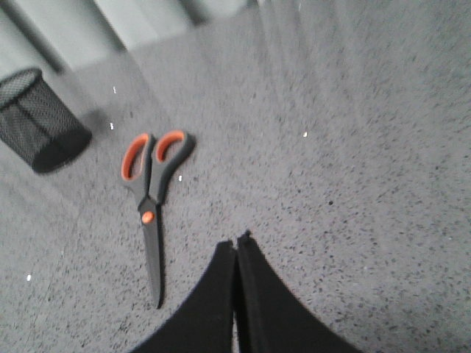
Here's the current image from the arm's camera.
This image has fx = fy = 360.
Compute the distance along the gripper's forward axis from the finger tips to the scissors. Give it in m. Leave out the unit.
0.216
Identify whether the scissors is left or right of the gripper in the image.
left
